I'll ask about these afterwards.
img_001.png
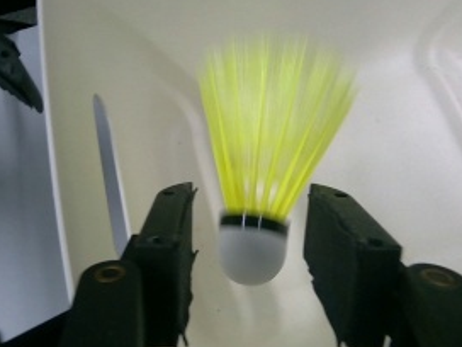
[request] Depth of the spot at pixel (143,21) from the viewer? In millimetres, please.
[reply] 193 millimetres
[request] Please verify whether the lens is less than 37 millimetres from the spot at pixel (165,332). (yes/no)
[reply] no
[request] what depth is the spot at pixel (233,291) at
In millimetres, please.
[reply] 235 millimetres
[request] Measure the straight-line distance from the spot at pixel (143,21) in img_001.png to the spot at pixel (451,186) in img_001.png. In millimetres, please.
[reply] 219 millimetres
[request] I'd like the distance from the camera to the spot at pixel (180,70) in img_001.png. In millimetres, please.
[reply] 241 millimetres
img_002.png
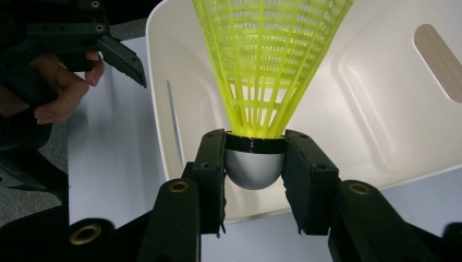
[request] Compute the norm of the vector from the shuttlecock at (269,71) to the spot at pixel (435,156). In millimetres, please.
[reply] 254 millimetres
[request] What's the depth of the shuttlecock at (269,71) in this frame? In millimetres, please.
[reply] 74 millimetres
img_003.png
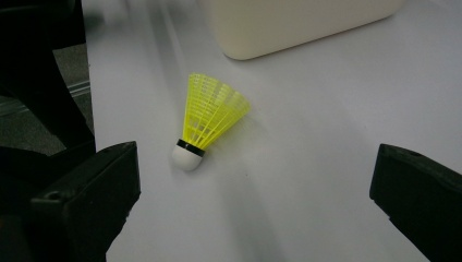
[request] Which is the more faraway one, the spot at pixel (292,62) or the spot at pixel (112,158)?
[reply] the spot at pixel (292,62)
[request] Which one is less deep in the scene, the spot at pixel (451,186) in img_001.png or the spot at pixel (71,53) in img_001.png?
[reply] the spot at pixel (71,53) in img_001.png
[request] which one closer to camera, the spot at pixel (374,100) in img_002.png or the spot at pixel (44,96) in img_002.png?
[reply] the spot at pixel (44,96) in img_002.png
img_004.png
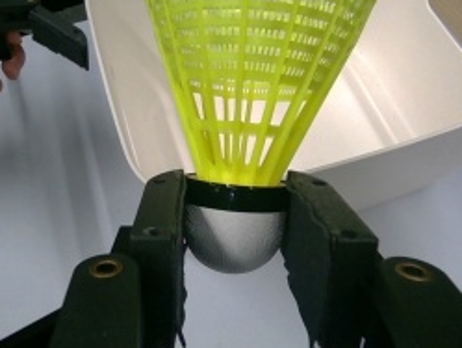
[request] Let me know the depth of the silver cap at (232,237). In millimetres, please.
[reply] 84 millimetres
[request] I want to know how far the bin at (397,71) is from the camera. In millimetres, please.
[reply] 379 millimetres
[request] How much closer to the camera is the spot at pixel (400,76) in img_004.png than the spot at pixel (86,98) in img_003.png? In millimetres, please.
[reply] 744 millimetres
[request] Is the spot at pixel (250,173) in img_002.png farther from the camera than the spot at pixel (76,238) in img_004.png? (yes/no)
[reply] no
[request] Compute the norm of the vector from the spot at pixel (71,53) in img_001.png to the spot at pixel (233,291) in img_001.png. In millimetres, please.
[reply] 166 millimetres
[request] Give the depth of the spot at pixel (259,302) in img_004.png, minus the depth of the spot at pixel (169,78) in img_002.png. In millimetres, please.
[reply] 98 millimetres
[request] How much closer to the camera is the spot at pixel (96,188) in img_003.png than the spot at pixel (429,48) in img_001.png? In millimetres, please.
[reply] 221 millimetres
